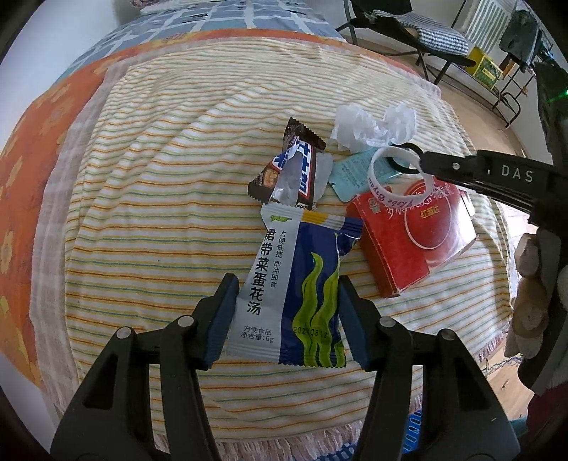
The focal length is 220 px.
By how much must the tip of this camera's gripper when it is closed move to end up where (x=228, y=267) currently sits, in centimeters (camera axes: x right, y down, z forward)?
(-3.6, -0.7, 0.5)

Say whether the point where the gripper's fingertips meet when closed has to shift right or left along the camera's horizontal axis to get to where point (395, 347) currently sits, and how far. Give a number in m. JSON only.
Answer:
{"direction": "right", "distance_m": 0.036}

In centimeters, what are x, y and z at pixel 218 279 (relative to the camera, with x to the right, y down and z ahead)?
(-4.2, 3.5, 13.1)

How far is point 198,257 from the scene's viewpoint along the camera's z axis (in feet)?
0.439

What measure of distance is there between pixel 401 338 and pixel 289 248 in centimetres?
7.2

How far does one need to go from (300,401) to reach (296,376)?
2.0cm

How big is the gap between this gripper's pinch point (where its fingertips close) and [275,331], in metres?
0.040

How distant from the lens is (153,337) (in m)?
0.064

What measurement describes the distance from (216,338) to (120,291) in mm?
98

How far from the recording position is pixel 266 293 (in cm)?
10.6

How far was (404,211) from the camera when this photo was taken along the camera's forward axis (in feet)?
0.489

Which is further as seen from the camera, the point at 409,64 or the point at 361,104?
the point at 409,64

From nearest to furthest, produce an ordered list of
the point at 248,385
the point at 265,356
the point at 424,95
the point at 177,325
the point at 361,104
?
the point at 177,325
the point at 265,356
the point at 248,385
the point at 361,104
the point at 424,95

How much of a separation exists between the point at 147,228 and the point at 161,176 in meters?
0.043

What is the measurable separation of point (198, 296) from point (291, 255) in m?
0.066

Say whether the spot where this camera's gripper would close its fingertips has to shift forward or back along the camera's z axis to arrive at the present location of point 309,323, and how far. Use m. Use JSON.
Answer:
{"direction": "back", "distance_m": 0.033}

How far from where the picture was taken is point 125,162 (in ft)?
0.484

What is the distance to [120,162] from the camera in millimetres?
146

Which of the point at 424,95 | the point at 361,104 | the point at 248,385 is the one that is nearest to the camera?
the point at 248,385

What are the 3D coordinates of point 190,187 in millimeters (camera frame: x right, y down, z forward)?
(-70, -27, 150)

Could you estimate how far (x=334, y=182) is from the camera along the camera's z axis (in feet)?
0.563

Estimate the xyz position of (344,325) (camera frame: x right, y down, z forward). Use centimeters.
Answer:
(2.7, 4.7, 9.0)

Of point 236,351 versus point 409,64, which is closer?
point 236,351

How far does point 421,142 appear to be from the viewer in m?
0.222

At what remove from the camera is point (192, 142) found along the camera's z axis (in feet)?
0.539

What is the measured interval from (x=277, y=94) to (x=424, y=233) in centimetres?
19.6

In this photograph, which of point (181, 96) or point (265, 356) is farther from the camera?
point (181, 96)
